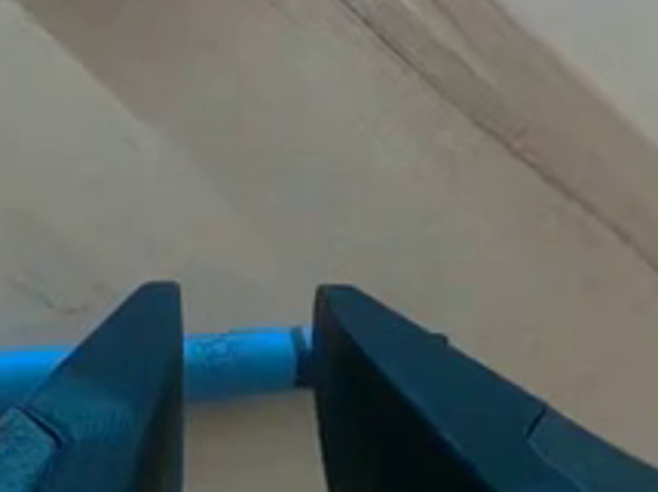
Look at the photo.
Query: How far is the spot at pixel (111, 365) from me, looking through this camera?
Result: Around 8 cm
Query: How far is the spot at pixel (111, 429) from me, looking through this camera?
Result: Around 7 cm
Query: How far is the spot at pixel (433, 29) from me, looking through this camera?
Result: Around 16 cm
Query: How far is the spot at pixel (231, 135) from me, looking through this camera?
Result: Around 15 cm
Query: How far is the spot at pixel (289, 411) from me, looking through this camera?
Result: Around 14 cm
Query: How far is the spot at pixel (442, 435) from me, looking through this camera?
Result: Around 8 cm
